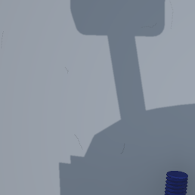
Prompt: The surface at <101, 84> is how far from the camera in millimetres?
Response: 171 millimeters.

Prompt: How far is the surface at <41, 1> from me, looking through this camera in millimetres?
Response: 184 millimeters.

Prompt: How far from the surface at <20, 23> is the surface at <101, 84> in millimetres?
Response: 64 millimeters.

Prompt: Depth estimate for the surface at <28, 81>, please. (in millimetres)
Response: 190 millimeters.

